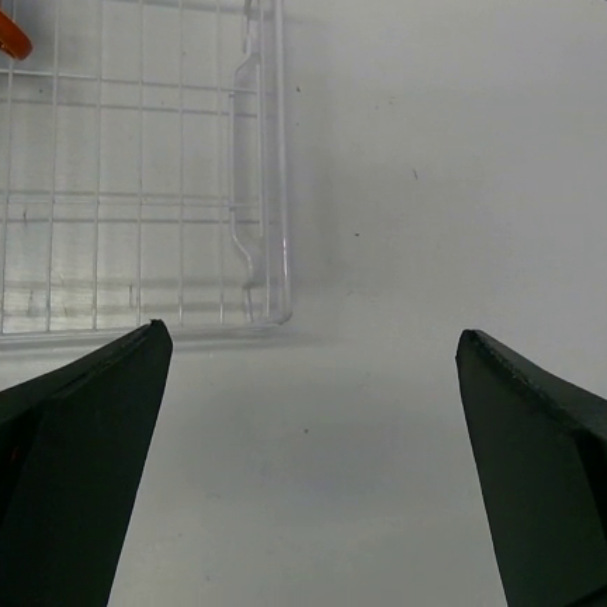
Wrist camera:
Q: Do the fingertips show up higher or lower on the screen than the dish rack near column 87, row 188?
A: lower
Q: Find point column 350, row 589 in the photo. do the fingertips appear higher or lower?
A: higher
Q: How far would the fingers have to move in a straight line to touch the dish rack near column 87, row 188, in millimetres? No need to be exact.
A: 305 mm
